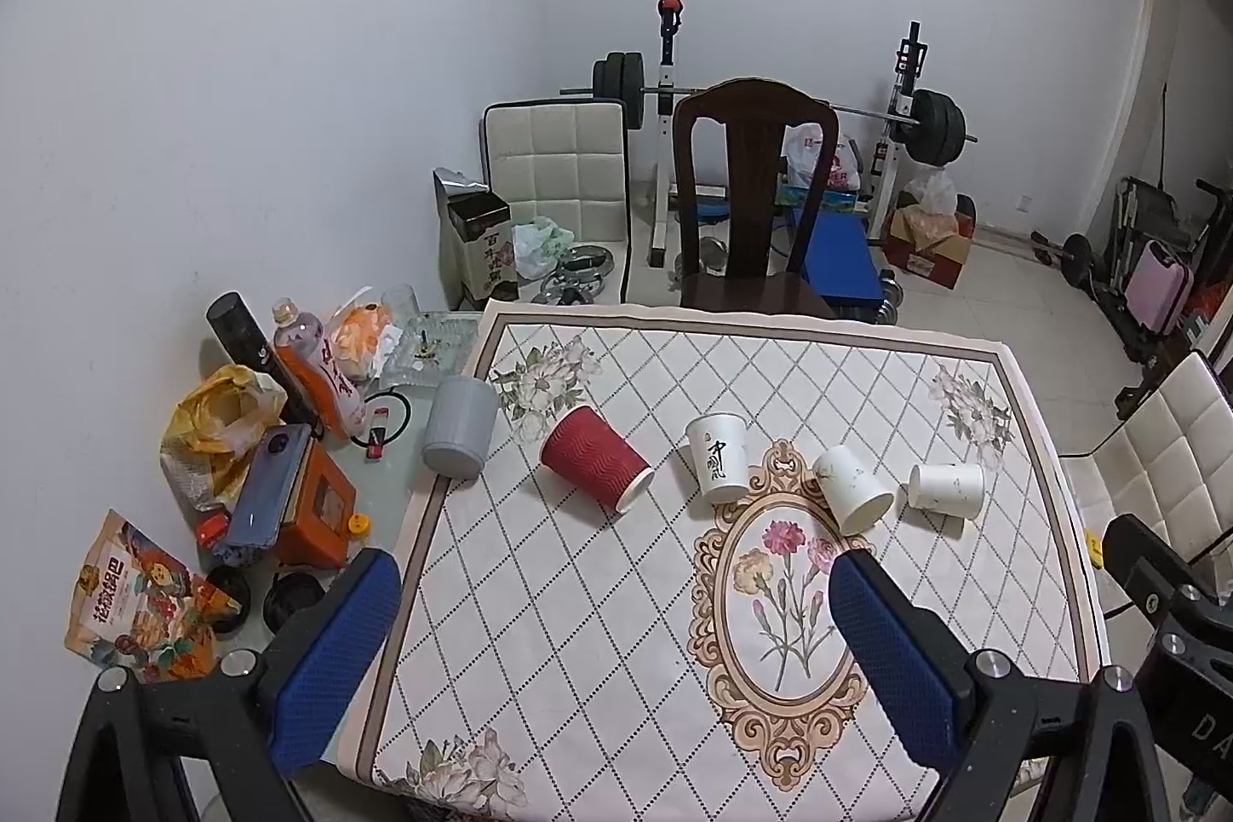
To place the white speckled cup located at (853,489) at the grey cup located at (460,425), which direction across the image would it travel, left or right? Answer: Left
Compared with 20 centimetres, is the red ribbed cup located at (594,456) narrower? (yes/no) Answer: Yes
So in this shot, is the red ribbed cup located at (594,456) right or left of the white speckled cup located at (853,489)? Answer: Left
